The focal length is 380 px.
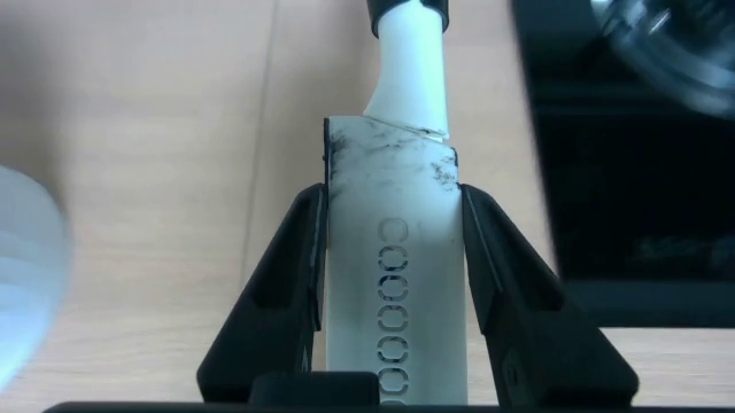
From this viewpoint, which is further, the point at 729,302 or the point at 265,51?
the point at 265,51

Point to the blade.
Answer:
(395, 149)

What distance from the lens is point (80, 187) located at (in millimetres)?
263

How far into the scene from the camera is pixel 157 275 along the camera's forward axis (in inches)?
9.33

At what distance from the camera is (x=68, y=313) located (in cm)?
22.9

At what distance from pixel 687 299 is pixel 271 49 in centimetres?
34.1

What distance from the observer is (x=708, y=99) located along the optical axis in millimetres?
273

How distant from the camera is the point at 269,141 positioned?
275 mm

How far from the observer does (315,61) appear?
0.999 ft

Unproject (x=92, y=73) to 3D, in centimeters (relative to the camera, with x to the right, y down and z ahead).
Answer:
(-22.4, -10.8, 30.4)

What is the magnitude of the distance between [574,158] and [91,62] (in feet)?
1.271

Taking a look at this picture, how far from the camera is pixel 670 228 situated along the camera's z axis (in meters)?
0.238

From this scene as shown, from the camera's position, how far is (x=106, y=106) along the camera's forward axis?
291mm

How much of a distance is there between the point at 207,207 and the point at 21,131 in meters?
0.166

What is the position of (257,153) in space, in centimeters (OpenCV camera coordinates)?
(-7.8, -3.8, 27.1)

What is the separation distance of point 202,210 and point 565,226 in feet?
0.790
